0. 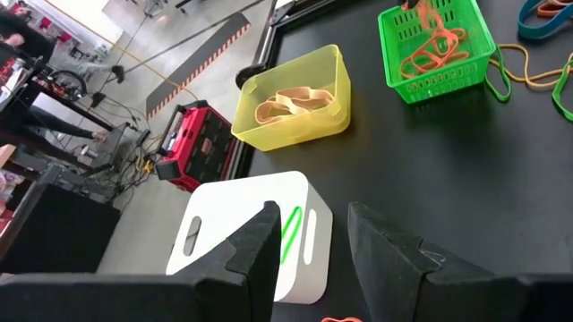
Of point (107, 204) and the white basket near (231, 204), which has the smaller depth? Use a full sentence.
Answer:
Between point (107, 204) and the white basket near (231, 204), the one closer to the camera is the white basket near (231, 204).
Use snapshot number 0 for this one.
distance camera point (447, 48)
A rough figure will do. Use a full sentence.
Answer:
The estimated depth of point (447, 48) from the camera is 0.4 m.
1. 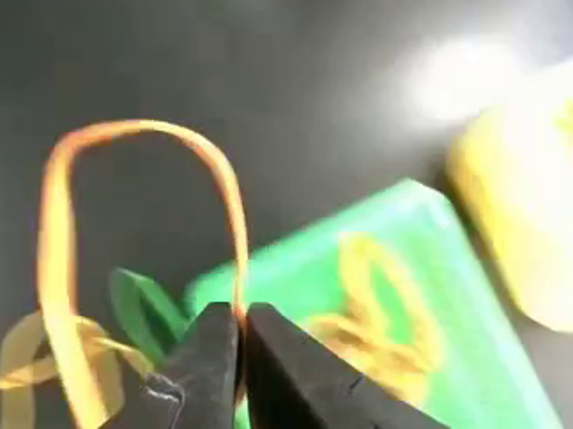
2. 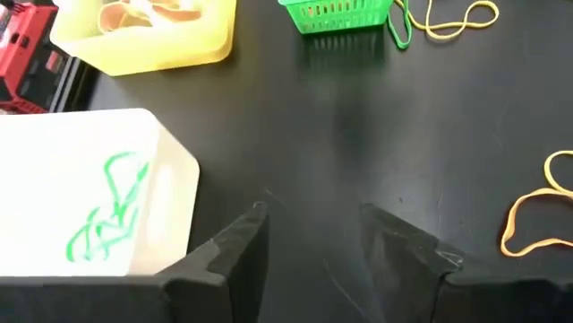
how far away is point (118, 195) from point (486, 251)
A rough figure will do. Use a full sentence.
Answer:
The estimated distance from point (118, 195) to point (486, 251) is 0.3 m.
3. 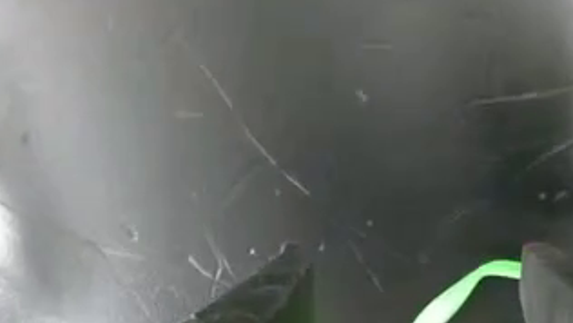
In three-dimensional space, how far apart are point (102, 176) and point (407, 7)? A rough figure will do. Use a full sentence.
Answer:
The estimated distance from point (407, 7) to point (102, 176) is 0.1 m.
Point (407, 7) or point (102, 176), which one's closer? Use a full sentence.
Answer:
For point (102, 176) versus point (407, 7), closer to the camera is point (407, 7).
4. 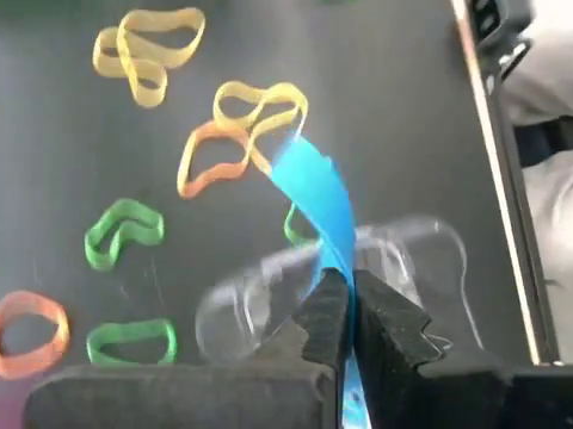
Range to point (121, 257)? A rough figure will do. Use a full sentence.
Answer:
Measured from the camera, point (121, 257) is 0.3 m away.
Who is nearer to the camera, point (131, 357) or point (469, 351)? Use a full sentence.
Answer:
Out of point (131, 357) and point (469, 351), closest to the camera is point (469, 351).
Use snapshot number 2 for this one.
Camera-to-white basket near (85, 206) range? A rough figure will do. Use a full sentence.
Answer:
The camera is separated from the white basket near (85, 206) by 0.3 m.
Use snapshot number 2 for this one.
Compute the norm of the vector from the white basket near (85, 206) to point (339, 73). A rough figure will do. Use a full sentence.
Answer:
The white basket near (85, 206) and point (339, 73) sit about 0.3 m from each other.
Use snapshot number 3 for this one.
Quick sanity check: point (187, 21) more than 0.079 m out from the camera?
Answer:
yes
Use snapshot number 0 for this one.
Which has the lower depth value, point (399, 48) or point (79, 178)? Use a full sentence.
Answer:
Of point (79, 178) and point (399, 48), the one nearer the lens is point (399, 48).
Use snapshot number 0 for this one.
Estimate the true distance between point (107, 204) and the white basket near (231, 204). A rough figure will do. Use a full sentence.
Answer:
Measured point to point, point (107, 204) and the white basket near (231, 204) are 2.4 m apart.
